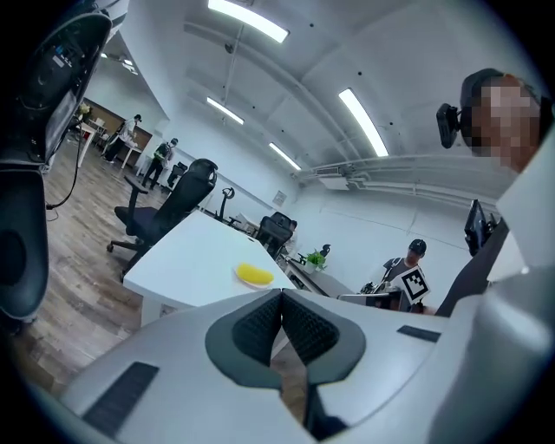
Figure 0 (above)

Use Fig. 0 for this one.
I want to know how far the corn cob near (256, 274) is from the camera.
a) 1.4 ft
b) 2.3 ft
a
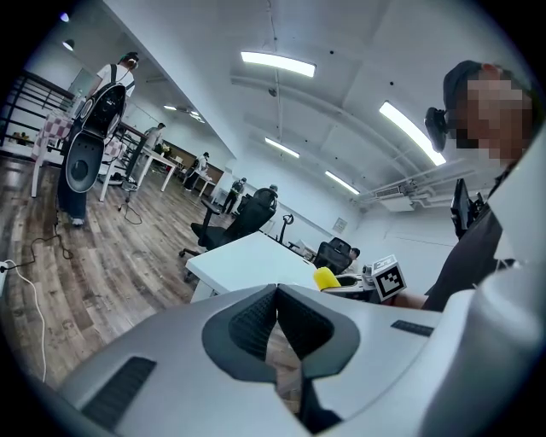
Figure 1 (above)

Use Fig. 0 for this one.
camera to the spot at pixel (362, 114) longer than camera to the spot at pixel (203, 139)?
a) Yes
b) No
b
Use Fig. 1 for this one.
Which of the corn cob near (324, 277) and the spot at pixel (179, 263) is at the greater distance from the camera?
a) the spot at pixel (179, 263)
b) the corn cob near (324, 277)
a
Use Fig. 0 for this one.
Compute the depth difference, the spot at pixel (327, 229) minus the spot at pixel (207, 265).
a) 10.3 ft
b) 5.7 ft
a
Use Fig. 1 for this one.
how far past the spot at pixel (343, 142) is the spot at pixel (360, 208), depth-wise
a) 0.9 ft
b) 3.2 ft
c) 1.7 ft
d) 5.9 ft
d
